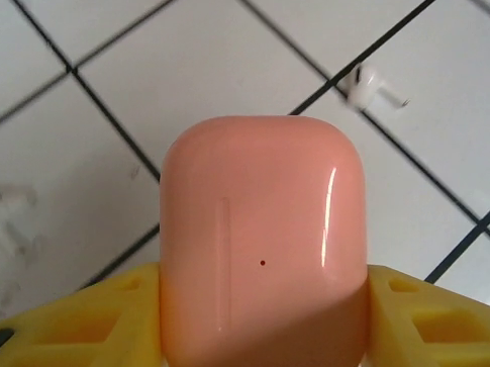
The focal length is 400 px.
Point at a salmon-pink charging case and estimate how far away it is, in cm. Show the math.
Position in the image: (265, 269)
Edge pixels: (161, 249), (365, 249)
Span in pixels = 365 - 161 = 204 px
Real span ≈ 4.1 cm
Depth = focal length * real span / span in pixels = 400 * 4.1 / 204 = 8.0 cm
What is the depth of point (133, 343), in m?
0.060
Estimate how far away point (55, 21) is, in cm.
22.8
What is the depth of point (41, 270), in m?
0.184
